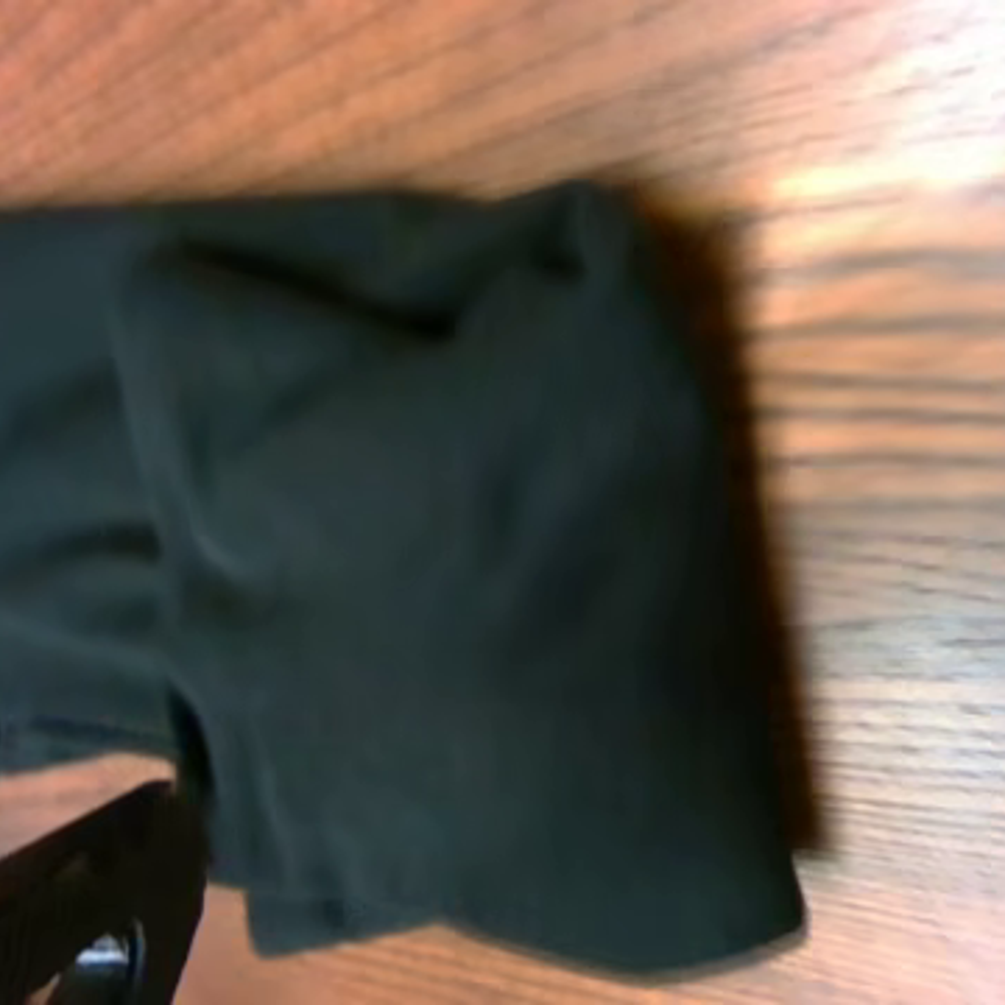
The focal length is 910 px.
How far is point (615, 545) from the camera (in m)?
0.152
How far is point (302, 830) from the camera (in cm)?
19.7
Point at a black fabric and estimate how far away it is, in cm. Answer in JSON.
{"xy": [233, 478], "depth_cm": 17.4}
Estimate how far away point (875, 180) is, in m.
0.127
